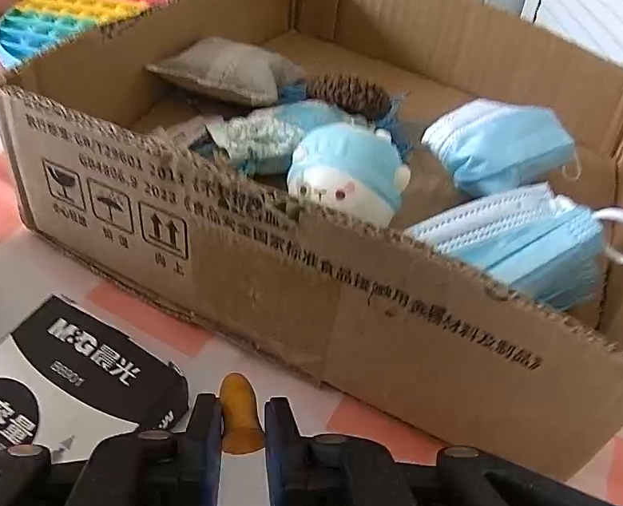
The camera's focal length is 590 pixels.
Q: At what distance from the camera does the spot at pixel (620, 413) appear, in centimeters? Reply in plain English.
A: Along the camera's viewing axis, the spot at pixel (620, 413) is 15.4cm out.
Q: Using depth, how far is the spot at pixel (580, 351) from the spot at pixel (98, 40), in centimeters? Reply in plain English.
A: As the crow flies, the spot at pixel (580, 351) to the spot at pixel (98, 40) is 23.0cm.
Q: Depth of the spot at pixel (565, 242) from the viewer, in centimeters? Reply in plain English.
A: Measured from the camera, the spot at pixel (565, 242) is 20.2cm away.
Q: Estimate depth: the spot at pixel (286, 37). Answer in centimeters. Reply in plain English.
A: The spot at pixel (286, 37) sits 39.5cm from the camera.
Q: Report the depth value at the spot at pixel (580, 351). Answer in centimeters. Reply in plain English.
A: The camera sees the spot at pixel (580, 351) at a depth of 15.0cm.
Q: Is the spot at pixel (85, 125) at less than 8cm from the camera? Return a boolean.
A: false
